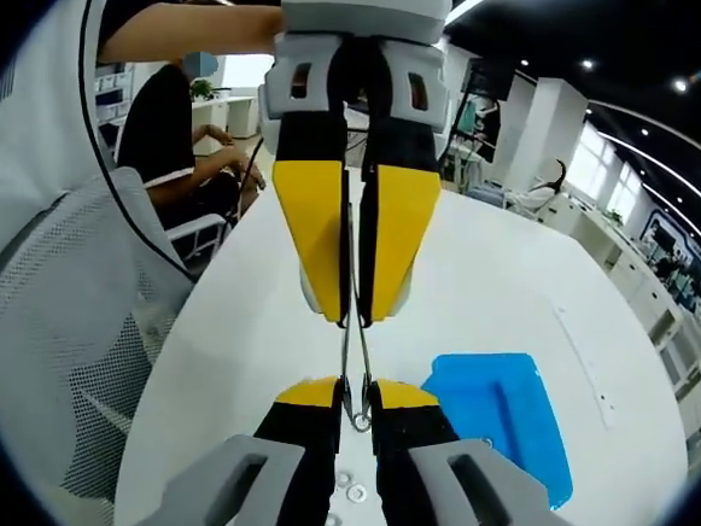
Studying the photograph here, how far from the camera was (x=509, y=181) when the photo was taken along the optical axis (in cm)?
345.2

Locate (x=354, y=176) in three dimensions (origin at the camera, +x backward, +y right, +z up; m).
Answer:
(-0.645, 0.008, 0.227)

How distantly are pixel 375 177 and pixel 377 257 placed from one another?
2.4 centimetres

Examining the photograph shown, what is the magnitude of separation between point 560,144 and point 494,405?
4.384 meters

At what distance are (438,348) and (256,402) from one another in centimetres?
19.7

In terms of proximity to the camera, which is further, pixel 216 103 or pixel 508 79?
pixel 216 103

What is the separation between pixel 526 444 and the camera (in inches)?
6.14

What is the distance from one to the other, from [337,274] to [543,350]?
37.5 cm

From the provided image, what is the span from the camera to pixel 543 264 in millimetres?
497

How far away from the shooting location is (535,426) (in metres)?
0.157

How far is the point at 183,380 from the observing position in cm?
17.4

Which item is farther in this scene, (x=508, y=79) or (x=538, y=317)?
(x=508, y=79)

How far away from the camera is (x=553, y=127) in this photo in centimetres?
247.0

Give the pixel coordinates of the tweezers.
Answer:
(344,350)

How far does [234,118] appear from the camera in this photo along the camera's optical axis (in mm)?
3194

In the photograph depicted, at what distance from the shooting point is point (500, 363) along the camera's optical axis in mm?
206

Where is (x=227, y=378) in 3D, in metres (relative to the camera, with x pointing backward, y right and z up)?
(-0.190, -0.109, -0.101)

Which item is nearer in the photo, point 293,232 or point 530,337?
point 293,232
